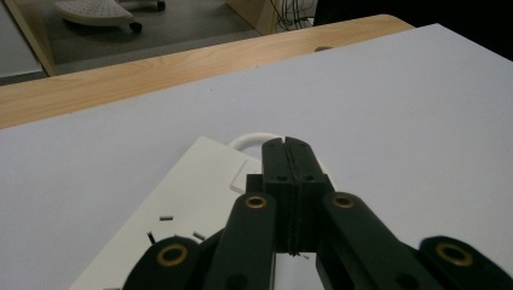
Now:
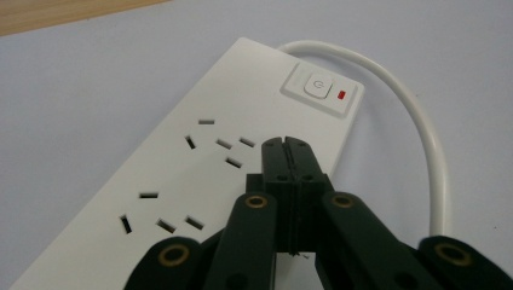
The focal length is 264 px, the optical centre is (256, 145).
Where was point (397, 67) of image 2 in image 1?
[334, 152]
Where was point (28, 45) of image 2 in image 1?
[14, 139]
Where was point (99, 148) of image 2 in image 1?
[72, 239]
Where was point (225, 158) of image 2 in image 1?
hidden
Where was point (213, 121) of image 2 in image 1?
[171, 218]
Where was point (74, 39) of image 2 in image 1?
[57, 132]
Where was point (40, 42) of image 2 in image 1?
[26, 137]
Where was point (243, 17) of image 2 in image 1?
[208, 109]
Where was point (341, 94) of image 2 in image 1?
hidden
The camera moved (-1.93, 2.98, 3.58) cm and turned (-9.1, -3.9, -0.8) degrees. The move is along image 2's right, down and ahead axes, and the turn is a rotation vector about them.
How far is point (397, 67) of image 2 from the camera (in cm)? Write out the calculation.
In image 1: (334, 152)
Lens distortion: small
With the camera's turn undone = (334, 152) rotated by (9.1, 3.9, 0.8) degrees = (355, 111)
Disparity in y = 111 - 67 = 44 px
Pixels from centre = 111 - 145 = -34 px
Depth = (focal length * move down - pixels from centre * move ahead) / disparity = (264 * 2.98 - (-34) * 3.58) / 44 = (786.72 - (-121.72)) / 44 = 908.44 / 44 = 20.6 cm
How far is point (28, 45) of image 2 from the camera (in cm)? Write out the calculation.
In image 1: (14, 139)
Lens distortion: small
With the camera's turn undone = (14, 139) rotated by (9.1, 3.9, 0.8) degrees = (42, 95)
Disparity in y = 95 - 45 = 50 px
Pixels from centre = 95 - 145 = -50 px
Depth = (focal length * move down - pixels from centre * move ahead) / disparity = (264 * 2.98 - (-50) * 3.58) / 50 = (786.72 - (-179)) / 50 = 965.72 / 50 = 19.3 cm
